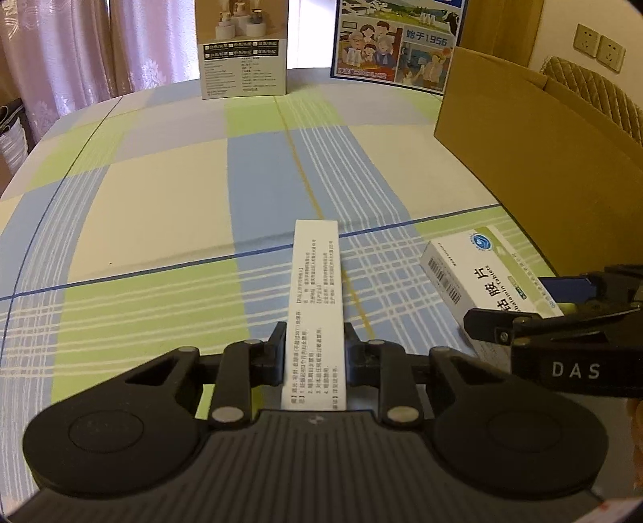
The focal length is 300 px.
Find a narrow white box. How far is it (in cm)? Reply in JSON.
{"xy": [316, 298], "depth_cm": 13.8}
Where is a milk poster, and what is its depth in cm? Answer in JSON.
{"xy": [394, 44], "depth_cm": 41.3}
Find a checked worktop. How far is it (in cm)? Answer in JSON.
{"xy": [161, 201], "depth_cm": 23.9}
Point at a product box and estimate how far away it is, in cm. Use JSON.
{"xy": [243, 48], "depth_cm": 33.8}
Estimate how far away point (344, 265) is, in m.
0.207
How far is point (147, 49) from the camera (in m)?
0.883
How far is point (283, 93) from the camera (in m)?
0.401
